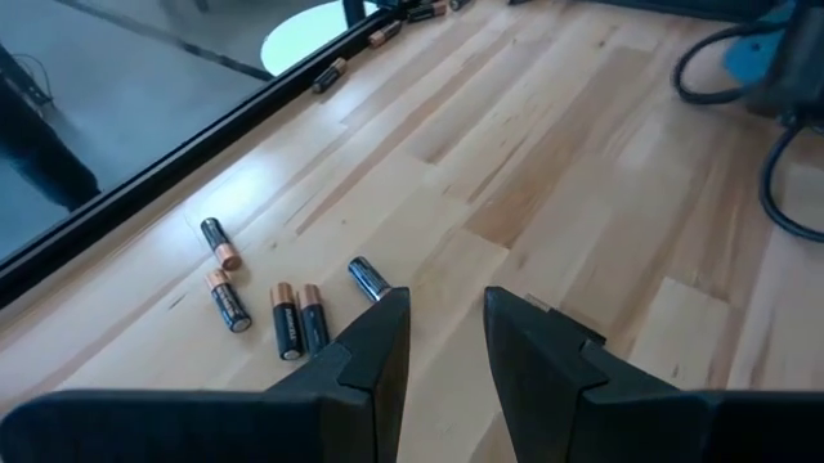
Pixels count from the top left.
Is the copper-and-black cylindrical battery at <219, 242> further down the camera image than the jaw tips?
no
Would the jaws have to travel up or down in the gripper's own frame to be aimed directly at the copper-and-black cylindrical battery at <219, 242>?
down
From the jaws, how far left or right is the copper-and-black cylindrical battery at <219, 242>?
14.9 cm to the left
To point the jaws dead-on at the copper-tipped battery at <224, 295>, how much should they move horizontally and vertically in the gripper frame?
13.1 cm to the left / 7.1 cm down
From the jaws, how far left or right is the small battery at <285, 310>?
8.8 cm to the left
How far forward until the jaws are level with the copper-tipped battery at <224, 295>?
13.8 cm
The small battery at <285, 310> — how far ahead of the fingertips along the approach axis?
12.3 cm
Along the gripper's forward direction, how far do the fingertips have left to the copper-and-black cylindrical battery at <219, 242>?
17.7 cm
